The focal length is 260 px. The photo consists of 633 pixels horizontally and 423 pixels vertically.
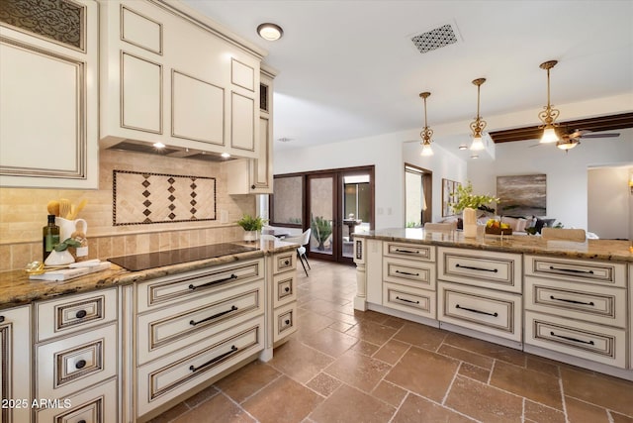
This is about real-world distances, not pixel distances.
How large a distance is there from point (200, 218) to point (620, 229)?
1086 centimetres

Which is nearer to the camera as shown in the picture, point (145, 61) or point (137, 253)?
point (145, 61)

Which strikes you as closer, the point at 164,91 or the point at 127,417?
the point at 127,417

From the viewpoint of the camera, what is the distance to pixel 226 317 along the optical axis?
190 cm

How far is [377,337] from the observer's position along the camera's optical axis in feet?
8.54

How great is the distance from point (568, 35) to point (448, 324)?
8.96 ft

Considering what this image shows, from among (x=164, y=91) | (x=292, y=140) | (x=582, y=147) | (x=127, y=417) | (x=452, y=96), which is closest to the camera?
(x=127, y=417)

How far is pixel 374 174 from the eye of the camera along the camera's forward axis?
17.3 feet

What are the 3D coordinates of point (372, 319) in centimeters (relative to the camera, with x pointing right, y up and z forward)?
(64, -123, 301)

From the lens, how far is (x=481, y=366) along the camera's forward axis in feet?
7.00

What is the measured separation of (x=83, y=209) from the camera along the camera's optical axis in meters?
1.77

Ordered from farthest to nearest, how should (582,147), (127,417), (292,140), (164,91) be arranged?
(582,147) → (292,140) → (164,91) → (127,417)

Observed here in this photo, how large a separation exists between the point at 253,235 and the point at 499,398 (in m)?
2.27

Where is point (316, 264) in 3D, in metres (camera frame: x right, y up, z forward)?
(0.01, -1.15, 5.78)

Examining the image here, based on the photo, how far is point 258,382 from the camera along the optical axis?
193 centimetres

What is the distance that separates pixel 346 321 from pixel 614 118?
230 inches

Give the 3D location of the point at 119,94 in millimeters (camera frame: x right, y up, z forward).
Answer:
(-1158, 685, 1552)

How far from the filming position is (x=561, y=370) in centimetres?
209

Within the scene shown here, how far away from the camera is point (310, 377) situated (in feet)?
6.50

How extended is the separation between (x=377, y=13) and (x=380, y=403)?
266 cm

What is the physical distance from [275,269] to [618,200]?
405 inches

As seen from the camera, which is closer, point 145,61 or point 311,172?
point 145,61

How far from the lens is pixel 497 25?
200 cm
